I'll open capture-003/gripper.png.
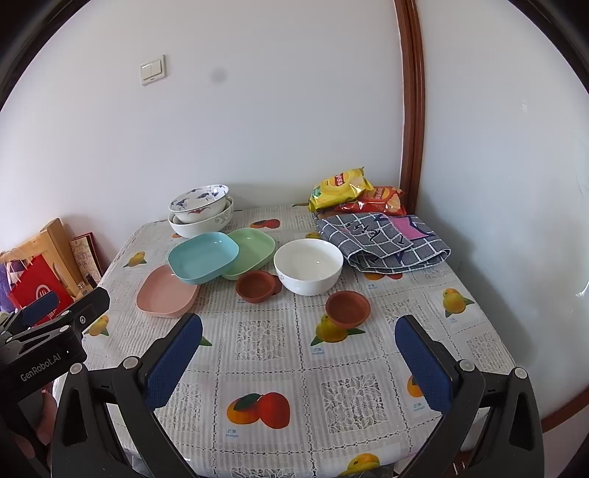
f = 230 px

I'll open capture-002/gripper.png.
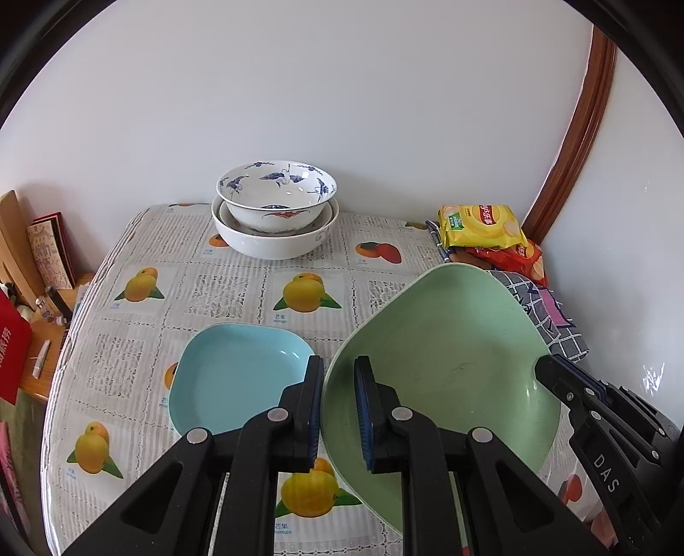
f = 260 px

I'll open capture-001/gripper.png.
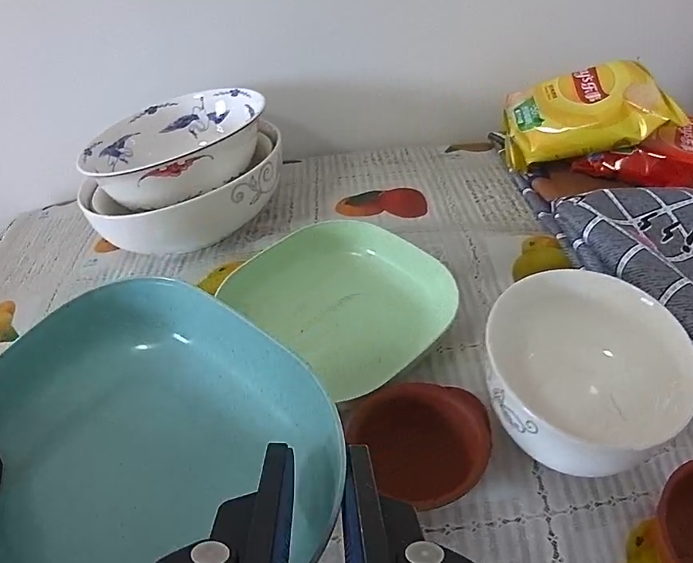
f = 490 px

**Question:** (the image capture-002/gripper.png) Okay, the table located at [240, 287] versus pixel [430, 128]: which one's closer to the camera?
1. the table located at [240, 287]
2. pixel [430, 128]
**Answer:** 1. the table located at [240, 287]

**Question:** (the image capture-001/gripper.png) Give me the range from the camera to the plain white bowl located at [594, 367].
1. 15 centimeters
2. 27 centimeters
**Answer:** 2. 27 centimeters

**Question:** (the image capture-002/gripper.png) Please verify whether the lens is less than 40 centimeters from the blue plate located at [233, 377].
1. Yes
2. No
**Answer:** 1. Yes

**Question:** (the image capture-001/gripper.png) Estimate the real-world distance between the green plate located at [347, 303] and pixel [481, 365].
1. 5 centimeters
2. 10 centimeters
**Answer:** 2. 10 centimeters

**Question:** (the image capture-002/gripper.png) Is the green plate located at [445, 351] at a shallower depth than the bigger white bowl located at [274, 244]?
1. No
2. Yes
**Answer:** 2. Yes

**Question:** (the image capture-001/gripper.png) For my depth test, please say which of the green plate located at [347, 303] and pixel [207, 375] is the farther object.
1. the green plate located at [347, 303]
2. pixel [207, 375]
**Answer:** 1. the green plate located at [347, 303]

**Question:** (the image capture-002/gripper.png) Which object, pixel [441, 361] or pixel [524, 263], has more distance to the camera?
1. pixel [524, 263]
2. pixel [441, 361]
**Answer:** 1. pixel [524, 263]

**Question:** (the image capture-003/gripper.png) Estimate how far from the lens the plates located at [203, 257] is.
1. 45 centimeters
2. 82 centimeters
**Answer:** 1. 45 centimeters

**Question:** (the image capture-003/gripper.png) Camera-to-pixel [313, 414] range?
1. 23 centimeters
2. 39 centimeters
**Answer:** 1. 23 centimeters

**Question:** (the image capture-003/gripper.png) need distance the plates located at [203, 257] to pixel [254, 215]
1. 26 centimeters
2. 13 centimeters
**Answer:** 1. 26 centimeters

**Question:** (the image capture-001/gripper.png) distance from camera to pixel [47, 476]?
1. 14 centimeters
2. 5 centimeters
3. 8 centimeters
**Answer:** 1. 14 centimeters

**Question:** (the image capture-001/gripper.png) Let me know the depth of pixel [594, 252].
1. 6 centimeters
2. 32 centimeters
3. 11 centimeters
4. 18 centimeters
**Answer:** 2. 32 centimeters

